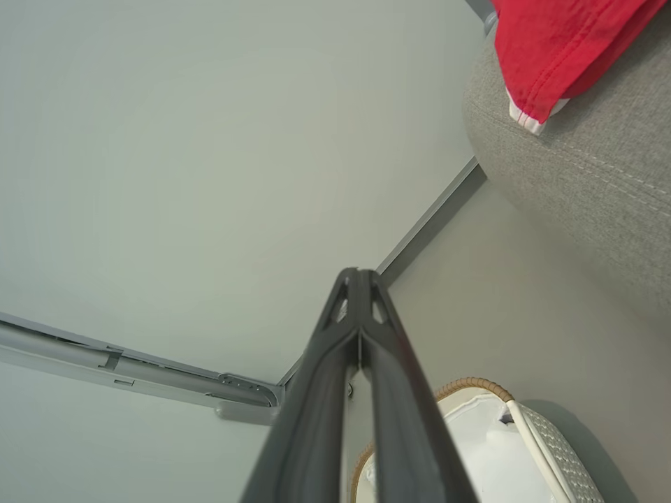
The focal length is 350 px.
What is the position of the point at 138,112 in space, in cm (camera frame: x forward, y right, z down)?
(53.9, -30.9, -21.9)

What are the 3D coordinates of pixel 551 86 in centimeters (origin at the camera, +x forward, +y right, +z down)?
(18.9, 12.5, -9.5)

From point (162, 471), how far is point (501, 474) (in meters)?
0.578

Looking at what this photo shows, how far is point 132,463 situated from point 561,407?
0.701 metres

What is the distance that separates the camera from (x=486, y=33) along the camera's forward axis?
548 millimetres

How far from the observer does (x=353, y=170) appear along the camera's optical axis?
64.9 centimetres

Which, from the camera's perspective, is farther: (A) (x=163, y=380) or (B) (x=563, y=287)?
(A) (x=163, y=380)

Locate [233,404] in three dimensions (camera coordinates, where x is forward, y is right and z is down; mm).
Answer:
(791, -234, 351)

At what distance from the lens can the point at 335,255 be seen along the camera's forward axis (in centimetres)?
75.1

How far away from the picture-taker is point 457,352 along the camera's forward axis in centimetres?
60.7

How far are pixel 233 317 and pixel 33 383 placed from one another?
0.369m

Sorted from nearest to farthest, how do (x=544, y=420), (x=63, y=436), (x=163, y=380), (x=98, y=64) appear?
(x=544, y=420) < (x=98, y=64) < (x=63, y=436) < (x=163, y=380)

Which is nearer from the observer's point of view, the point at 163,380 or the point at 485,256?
the point at 485,256

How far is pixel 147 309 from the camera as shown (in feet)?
2.458

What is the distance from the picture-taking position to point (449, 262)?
2.340 feet

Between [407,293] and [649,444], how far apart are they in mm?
492

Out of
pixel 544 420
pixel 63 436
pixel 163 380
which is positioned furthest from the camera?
pixel 163 380

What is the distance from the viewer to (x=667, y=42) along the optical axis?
0.155m

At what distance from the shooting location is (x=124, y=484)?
0.577m

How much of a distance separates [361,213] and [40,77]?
1.825ft

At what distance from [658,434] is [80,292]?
3.086 ft

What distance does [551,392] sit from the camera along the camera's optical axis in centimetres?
45.0

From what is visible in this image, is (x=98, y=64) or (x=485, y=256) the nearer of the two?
(x=98, y=64)
